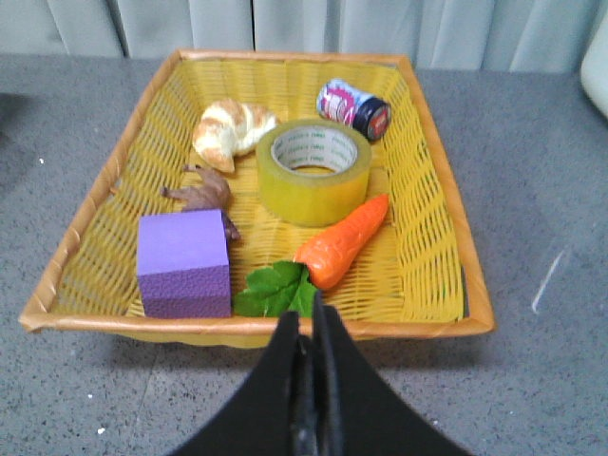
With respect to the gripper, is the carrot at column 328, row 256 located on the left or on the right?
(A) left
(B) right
B
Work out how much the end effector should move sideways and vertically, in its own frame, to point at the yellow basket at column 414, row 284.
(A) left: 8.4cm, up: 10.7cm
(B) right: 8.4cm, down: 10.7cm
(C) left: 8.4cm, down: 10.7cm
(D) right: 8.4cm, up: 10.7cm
B
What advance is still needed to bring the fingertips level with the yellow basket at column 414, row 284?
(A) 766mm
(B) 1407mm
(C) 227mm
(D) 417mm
C
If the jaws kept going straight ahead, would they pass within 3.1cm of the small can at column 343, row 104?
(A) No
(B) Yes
A
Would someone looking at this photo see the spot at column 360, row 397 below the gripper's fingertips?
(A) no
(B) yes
B
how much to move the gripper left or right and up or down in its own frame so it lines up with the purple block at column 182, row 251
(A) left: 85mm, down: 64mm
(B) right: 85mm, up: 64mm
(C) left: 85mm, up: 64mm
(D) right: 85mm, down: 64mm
A
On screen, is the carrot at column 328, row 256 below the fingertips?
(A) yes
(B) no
B
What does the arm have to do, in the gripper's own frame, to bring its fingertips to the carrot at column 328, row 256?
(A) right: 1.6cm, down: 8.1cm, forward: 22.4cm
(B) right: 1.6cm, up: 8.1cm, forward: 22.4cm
A
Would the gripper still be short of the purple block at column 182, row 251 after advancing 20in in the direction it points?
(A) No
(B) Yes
A
